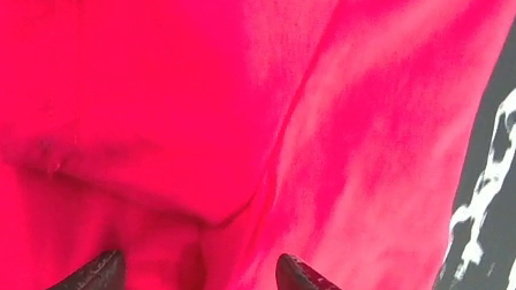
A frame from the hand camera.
(1) How much farther forward along the gripper's axis is the red cloth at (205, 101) than the fingertips?
(a) 3.1cm
(b) 0.3cm
(c) 0.7cm
(d) 1.5cm
Solution: a
